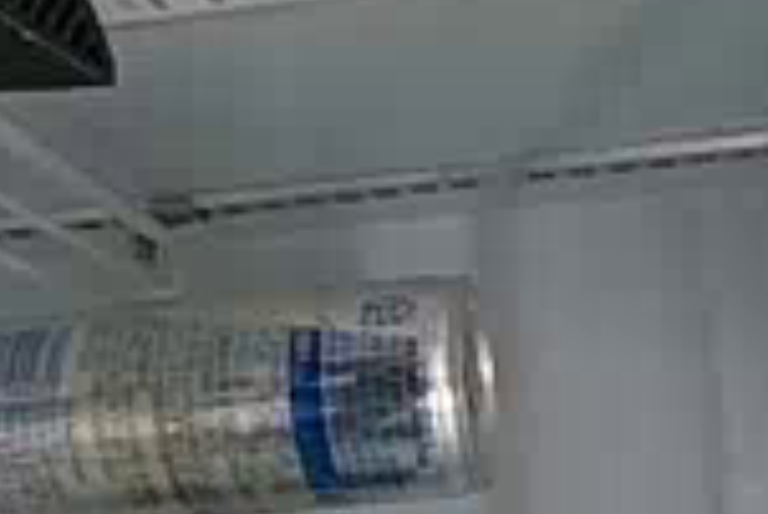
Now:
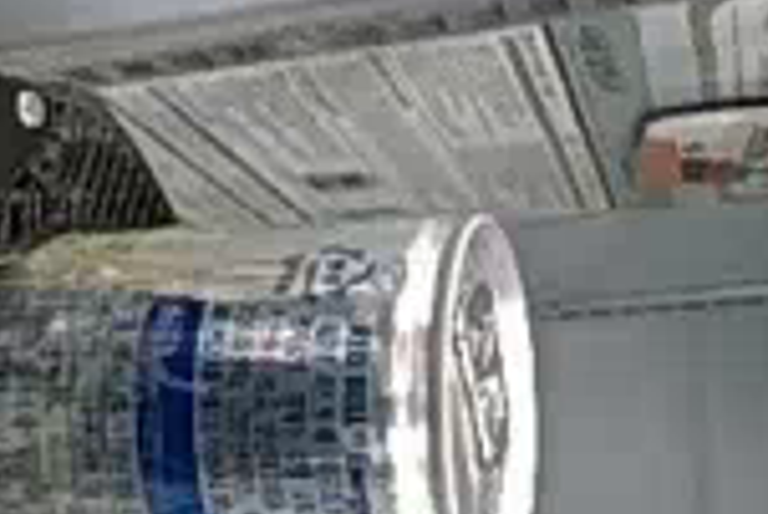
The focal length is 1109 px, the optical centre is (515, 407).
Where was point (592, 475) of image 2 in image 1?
[567, 390]
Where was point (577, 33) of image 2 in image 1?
out of view
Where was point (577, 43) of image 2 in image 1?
out of view
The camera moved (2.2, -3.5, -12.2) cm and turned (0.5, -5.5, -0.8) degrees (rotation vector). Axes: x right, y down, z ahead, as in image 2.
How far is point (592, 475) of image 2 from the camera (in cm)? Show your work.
Same point in image 1: (567, 390)
Lens distortion: small
Corrected for the turn = (567, 390) rotated by (-0.5, 5.5, 0.8) degrees = (675, 401)
Disparity in x = 675 - 592 = 83 px
Pixels from centre = 675 - 515 = 160 px
Depth = (focal length * move right - pixels from centre * move ahead) / disparity = (1109 * 2.2 - 160 * (-12.2)) / 83 = (2439.8 - (-1952)) / 83 = 4391.8 / 83 = 52.9 cm
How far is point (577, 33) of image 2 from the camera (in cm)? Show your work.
Same point in image 1: out of view, so can't triangulate
Depth: about 25.5 cm
